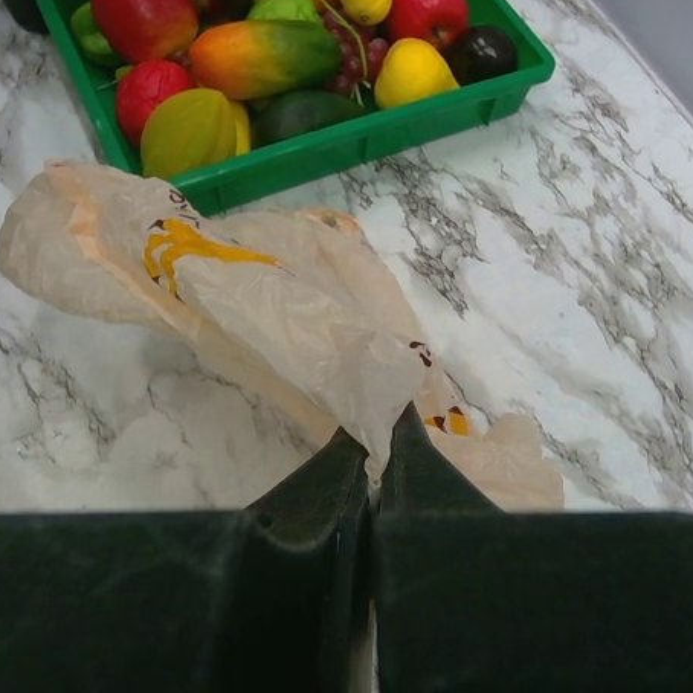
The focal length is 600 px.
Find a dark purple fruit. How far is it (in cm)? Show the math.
Position in the image: (484, 52)
Edge pixels: (473, 28), (487, 78)
Span in pixels = √((487 - 473)² + (78 - 28)²) = 52 px
Real span ≈ 4.7 cm
Depth = focal length × real span / span in pixels = 600 × 4.7 / 52 = 54.2 cm
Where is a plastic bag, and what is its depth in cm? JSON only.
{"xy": [283, 302], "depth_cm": 15.4}
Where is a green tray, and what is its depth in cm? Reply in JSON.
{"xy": [318, 154], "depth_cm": 46.5}
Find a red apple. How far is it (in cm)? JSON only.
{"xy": [144, 12], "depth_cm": 43.0}
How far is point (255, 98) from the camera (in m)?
0.463
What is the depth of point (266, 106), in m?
0.463
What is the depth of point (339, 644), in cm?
6.2
